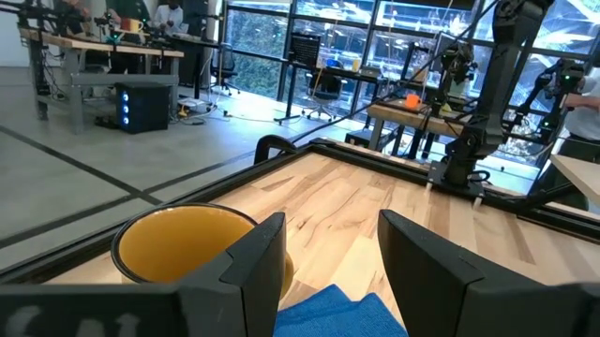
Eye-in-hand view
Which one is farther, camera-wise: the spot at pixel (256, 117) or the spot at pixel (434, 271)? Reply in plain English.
Measured from the camera, the farther of the spot at pixel (256, 117) and the spot at pixel (434, 271) is the spot at pixel (256, 117).
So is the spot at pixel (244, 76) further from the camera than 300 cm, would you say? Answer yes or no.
Yes
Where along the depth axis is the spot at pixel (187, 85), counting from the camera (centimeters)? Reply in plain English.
The image puts the spot at pixel (187, 85) at a depth of 454 cm.
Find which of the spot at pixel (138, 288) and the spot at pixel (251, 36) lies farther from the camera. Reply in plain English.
Measured from the camera, the farther of the spot at pixel (138, 288) and the spot at pixel (251, 36) is the spot at pixel (251, 36).
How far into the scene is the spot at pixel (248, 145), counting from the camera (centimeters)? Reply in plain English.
From where the picture was taken, the spot at pixel (248, 145) is about 346 cm away.
